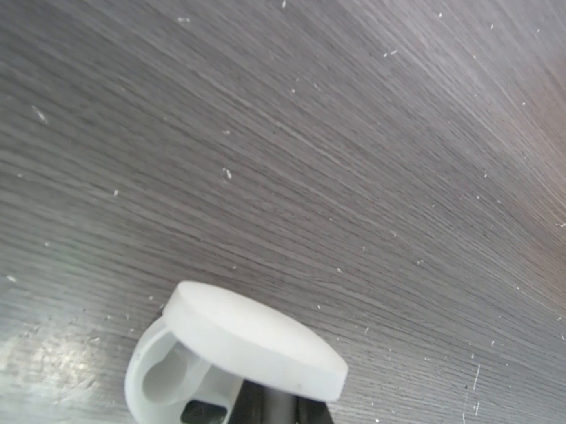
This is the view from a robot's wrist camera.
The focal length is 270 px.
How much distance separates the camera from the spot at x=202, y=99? 10.7 centimeters
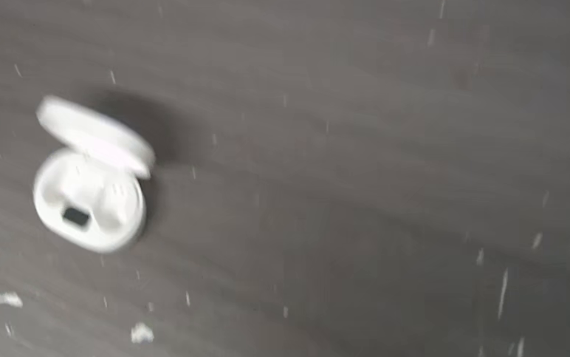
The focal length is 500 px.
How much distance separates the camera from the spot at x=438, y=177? 25.1 centimeters
